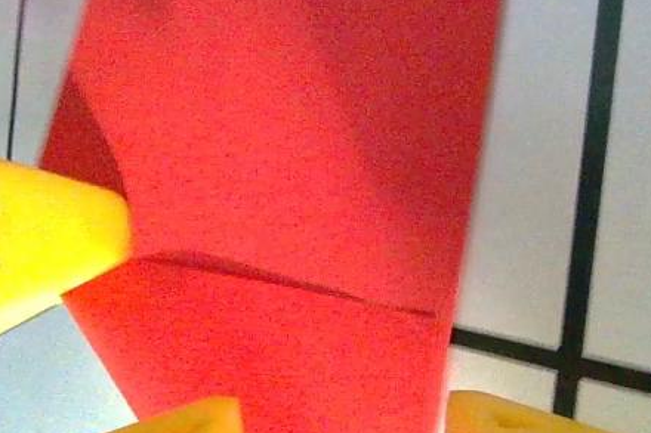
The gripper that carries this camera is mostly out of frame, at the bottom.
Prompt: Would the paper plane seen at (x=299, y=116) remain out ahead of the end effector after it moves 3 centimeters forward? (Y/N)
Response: Y

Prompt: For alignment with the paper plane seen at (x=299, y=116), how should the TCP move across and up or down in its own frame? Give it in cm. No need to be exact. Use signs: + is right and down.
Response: -1, -3

